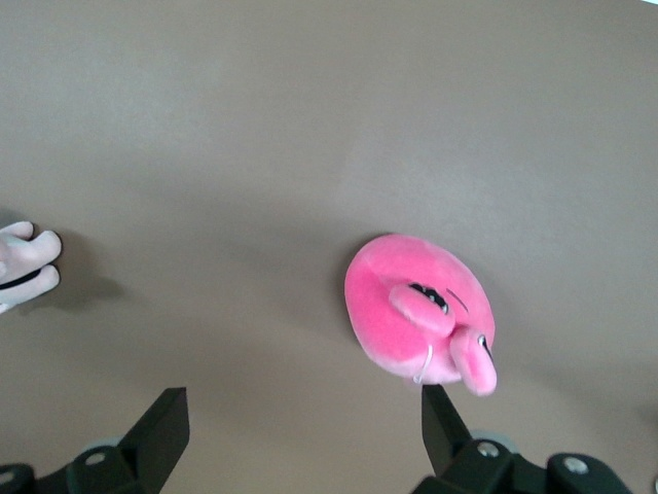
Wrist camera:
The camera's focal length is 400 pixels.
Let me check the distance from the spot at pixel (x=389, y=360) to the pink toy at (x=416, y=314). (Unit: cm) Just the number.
11.0

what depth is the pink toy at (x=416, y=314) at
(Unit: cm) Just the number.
34.7

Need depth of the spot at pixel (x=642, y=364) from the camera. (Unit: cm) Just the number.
50.5

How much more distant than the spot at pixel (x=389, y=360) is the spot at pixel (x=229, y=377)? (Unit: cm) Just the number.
15.2

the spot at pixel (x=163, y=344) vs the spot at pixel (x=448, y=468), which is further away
spot at pixel (x=163, y=344)

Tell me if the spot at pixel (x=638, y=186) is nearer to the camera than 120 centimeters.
yes

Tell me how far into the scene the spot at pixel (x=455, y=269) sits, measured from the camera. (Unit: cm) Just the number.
44.3

